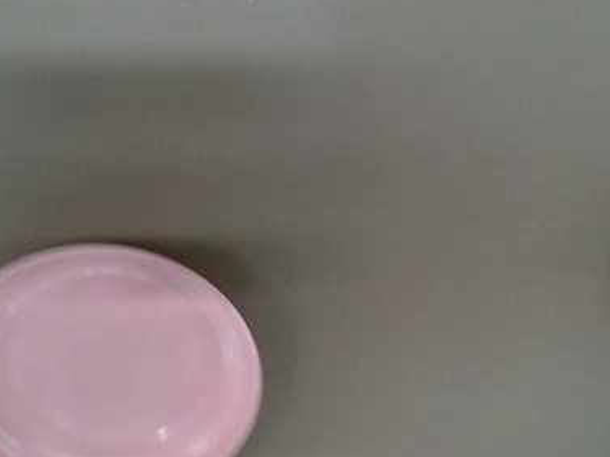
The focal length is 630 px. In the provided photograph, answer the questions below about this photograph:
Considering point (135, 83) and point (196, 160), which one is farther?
point (196, 160)

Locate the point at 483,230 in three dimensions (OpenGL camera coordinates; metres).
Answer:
(0.116, -0.002, -0.423)

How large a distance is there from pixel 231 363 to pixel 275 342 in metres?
0.034

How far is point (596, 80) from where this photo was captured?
1.314 ft

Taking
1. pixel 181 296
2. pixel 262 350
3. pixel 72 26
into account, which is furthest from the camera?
pixel 262 350

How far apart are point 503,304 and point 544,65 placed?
16.0cm

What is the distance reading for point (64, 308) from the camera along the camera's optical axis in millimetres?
377

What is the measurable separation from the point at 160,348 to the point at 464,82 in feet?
0.818

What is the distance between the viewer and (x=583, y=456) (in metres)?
0.520

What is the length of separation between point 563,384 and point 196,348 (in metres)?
0.281

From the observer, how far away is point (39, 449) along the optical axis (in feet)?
1.328

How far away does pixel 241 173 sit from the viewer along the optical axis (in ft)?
1.228

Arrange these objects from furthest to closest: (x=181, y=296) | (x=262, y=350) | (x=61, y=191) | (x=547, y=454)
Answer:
1. (x=547, y=454)
2. (x=262, y=350)
3. (x=181, y=296)
4. (x=61, y=191)

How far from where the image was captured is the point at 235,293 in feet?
1.320

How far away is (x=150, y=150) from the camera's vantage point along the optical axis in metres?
0.358

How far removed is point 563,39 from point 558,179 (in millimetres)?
87

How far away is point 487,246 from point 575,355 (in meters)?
0.124

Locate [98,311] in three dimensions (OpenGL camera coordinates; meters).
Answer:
(-0.129, -0.052, -0.382)

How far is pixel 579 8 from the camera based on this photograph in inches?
15.03

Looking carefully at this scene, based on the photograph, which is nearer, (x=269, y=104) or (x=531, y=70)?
(x=269, y=104)

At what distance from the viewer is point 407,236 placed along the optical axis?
0.413 meters

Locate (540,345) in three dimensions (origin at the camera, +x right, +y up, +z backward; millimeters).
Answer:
(170, -86, -468)

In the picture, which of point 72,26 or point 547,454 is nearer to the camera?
point 72,26
